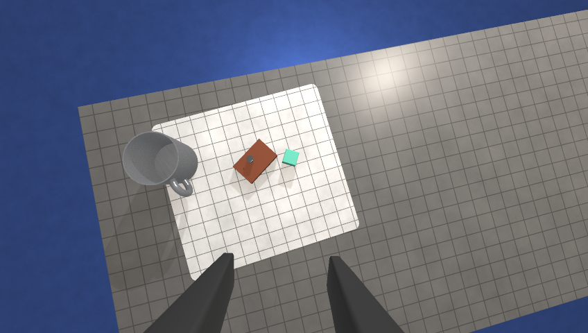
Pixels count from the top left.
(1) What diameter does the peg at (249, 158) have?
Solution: 0.011 m.
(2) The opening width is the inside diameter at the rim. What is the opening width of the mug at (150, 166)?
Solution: 0.069 m.
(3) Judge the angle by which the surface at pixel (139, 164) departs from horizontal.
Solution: 89 deg.
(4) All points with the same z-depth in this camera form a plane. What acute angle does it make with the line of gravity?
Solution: 84 deg.
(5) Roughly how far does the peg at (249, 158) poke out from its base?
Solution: 0.013 m.
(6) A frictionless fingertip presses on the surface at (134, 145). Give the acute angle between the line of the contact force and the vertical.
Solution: 89 deg.
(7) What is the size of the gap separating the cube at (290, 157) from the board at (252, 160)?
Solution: 0.010 m.
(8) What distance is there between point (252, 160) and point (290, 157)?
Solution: 0.061 m.
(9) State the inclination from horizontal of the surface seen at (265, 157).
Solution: 0 deg.
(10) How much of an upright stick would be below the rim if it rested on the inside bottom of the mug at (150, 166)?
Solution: 0.075 m.
